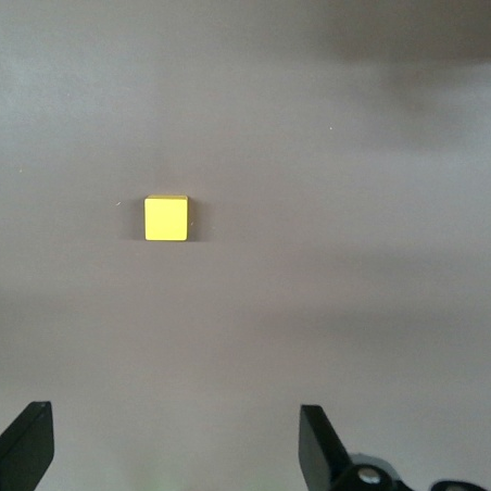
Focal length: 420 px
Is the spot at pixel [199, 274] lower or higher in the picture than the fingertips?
higher
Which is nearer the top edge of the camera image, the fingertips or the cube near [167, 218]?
the cube near [167, 218]
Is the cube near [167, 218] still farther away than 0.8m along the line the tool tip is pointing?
no
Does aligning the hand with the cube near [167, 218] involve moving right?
no
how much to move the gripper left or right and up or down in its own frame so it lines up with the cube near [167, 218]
0.034m to the left, then 0.072m up
